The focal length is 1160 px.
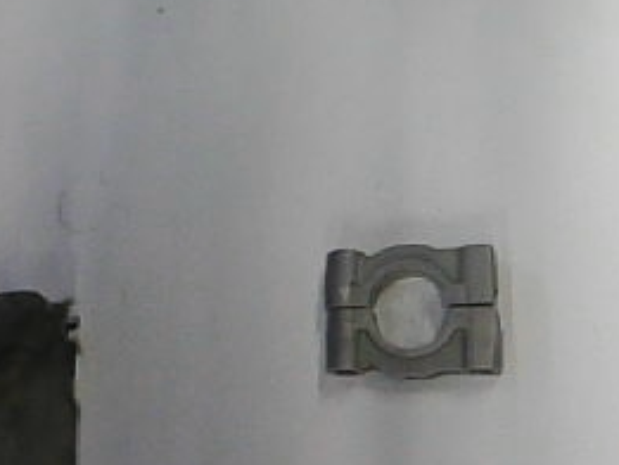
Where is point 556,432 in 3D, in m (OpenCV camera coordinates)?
(0.072, 0.058, 0.348)

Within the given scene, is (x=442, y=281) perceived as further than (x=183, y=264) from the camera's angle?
No

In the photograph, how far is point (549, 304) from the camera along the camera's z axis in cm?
35.9

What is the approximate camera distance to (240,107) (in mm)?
406

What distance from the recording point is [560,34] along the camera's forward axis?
0.387 meters

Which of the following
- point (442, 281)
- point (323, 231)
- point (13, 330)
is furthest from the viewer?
point (323, 231)

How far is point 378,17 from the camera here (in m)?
0.405

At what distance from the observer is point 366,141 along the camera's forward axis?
1.283 feet

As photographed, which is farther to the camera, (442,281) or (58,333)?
(442,281)

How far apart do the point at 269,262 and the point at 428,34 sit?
96 millimetres

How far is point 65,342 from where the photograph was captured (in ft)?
0.362

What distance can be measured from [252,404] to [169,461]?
30mm

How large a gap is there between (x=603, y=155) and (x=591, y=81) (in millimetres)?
26

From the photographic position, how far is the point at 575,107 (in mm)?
377

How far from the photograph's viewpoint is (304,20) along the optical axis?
1.350 ft

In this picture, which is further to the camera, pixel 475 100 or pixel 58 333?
pixel 475 100

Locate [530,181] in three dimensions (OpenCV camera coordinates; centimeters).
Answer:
(7.1, -1.6, 37.3)

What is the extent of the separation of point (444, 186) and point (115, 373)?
12.2 cm

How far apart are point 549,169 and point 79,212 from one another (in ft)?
0.527

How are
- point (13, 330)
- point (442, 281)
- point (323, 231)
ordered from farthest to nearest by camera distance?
1. point (323, 231)
2. point (442, 281)
3. point (13, 330)

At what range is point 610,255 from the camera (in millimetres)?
360

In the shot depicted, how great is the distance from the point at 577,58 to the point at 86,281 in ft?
0.593

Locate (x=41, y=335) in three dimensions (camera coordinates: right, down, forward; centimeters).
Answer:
(-2.3, 0.9, 10.6)
